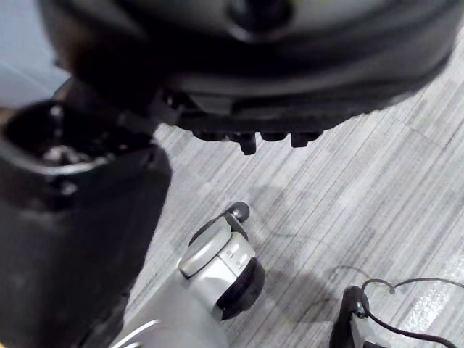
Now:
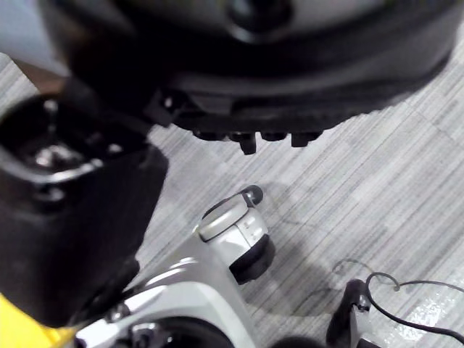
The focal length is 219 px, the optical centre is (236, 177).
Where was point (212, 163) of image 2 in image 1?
[194, 184]
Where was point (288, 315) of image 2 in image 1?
[288, 333]
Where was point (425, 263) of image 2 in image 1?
[416, 261]
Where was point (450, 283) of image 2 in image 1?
[442, 277]
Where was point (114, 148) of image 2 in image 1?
moved
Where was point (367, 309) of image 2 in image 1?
[366, 315]
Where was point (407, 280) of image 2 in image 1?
[401, 280]
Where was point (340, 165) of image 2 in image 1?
[323, 173]
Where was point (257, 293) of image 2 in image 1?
[254, 315]
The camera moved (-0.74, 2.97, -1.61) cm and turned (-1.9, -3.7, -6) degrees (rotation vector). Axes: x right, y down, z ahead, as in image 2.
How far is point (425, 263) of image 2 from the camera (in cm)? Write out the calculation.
Same point in image 1: (416, 261)
Lens distortion: small
With the camera's turn undone = (416, 261) rotated by (1.9, 3.7, 6) degrees = (428, 277)
Disparity in y = 277 − 263 = 14 px
Pixels from centre = 277 − 177 = 100 px
Depth = (focal length × move down − pixels from centre × move ahead) ÷ disparity = (219 × 2.97 − 100 × (-1.61)) ÷ 14 = (650.43 − (-161)) ÷ 14 = 811.43 ÷ 14 = 58.0 cm
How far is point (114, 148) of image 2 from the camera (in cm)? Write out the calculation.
Same point in image 1: it moved, so can't triangulate
Estimated depth ≈ 6.8 cm
